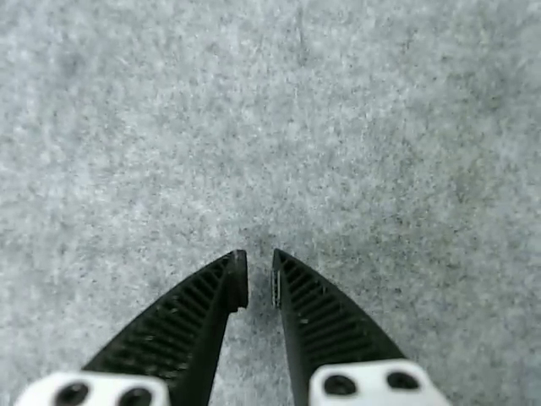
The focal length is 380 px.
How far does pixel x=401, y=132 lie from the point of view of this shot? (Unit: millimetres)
In this image, the depth of pixel x=401, y=132 is roughly 128 millimetres.

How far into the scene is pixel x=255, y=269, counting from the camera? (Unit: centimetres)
Pixel x=255, y=269 appears at a camera distance of 12.9 centimetres.

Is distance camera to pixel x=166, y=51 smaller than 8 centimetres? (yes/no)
No.

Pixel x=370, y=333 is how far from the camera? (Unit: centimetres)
Seen from the camera, pixel x=370, y=333 lies at a depth of 8.5 centimetres.

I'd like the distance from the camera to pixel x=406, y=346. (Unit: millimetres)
From where the picture was taken, pixel x=406, y=346 is about 122 millimetres away.

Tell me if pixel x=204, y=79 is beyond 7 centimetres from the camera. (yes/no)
Yes.

